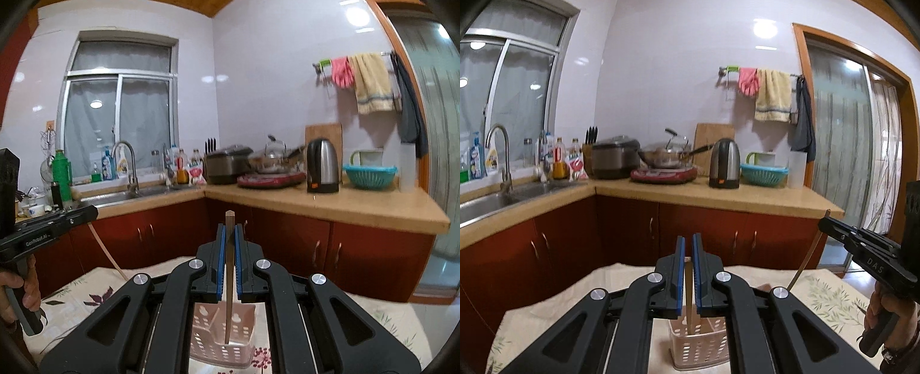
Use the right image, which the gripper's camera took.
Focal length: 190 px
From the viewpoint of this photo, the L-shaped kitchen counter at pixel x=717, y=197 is 69.5 centimeters away.
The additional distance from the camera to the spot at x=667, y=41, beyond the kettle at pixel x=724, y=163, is 33.3 centimeters.
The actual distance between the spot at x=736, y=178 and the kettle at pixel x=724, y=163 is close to 9.6 centimeters.
